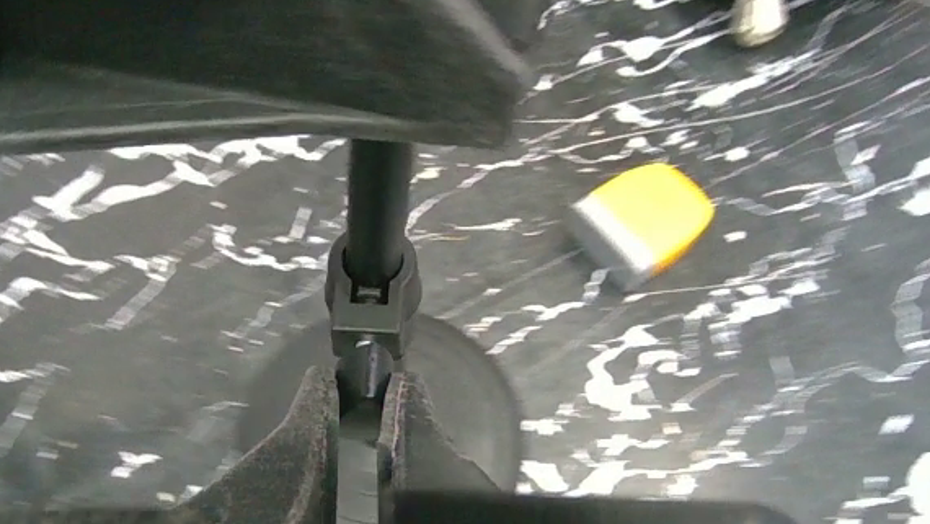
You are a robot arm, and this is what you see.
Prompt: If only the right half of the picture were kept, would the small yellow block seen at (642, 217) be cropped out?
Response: No.

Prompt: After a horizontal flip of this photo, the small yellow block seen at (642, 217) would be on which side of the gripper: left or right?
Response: Left.

